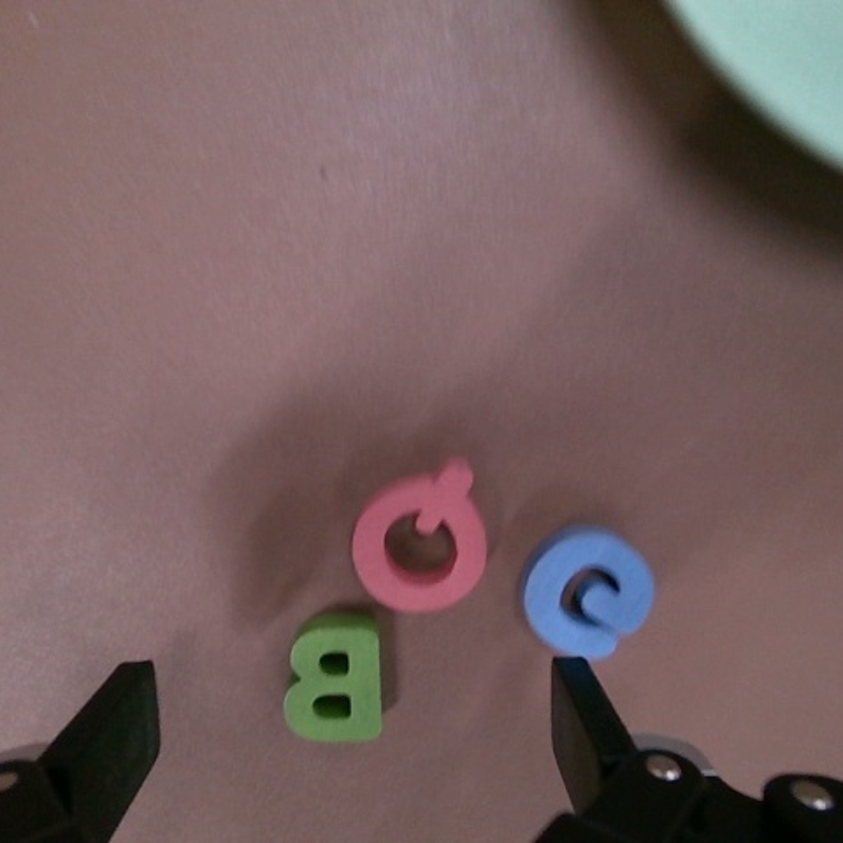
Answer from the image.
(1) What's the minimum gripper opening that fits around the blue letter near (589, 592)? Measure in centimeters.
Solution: 3.2cm
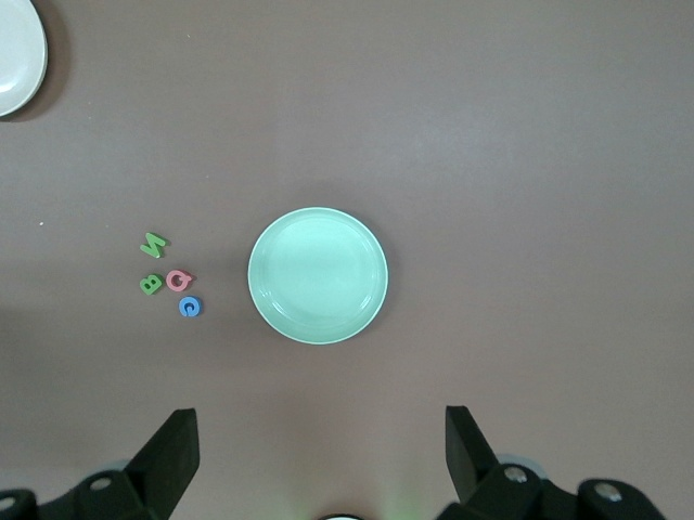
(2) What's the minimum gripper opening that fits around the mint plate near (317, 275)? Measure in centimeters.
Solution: 19.9cm
